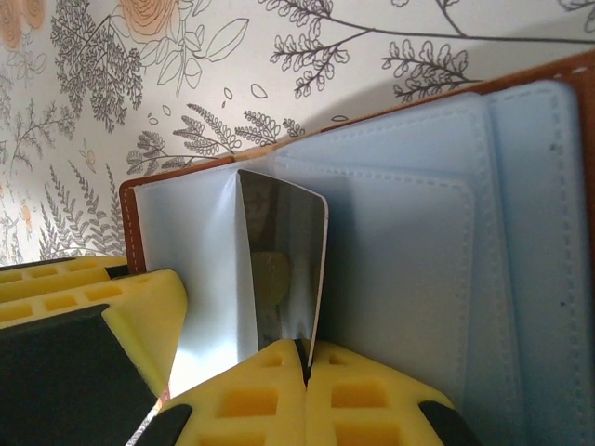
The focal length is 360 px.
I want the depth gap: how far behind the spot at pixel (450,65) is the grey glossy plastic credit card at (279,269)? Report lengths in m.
0.024 metres
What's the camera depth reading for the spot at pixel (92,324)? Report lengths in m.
0.097 metres
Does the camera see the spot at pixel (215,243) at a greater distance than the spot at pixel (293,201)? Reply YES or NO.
YES
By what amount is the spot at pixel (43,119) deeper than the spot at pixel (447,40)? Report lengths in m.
0.136 metres
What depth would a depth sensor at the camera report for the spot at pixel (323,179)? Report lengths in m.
0.086 metres
